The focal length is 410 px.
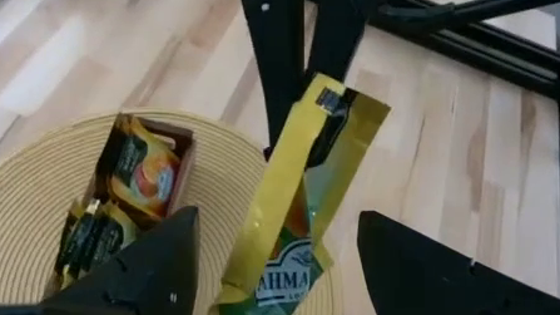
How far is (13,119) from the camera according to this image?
393 millimetres

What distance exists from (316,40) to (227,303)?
0.217 feet

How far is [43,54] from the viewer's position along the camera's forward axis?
0.436m

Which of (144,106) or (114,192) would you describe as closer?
(114,192)

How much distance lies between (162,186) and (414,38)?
1.348ft

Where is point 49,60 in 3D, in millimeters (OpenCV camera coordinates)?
(-259, -109, 435)

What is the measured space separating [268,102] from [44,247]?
0.333 meters

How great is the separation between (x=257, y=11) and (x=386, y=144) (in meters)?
0.410

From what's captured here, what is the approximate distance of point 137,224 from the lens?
1.083 feet

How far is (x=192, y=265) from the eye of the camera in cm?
9.3

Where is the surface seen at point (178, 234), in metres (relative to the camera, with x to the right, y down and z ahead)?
(-0.022, 0.016, 0.086)

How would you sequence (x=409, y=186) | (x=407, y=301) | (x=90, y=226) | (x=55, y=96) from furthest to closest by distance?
(x=409, y=186) > (x=55, y=96) > (x=90, y=226) > (x=407, y=301)

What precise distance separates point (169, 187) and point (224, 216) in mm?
69

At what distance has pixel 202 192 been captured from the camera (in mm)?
404

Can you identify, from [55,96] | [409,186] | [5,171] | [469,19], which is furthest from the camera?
[469,19]

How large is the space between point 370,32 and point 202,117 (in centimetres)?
27.6

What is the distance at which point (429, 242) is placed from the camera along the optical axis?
8.8 centimetres

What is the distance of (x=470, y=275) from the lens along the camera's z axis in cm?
7.3

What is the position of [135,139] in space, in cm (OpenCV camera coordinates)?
(-11.9, -1.4, 32.5)

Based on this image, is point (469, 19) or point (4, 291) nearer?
point (4, 291)

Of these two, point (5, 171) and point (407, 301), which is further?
point (5, 171)

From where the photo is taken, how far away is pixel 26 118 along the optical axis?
0.398 meters

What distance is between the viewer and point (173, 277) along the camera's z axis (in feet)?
0.253
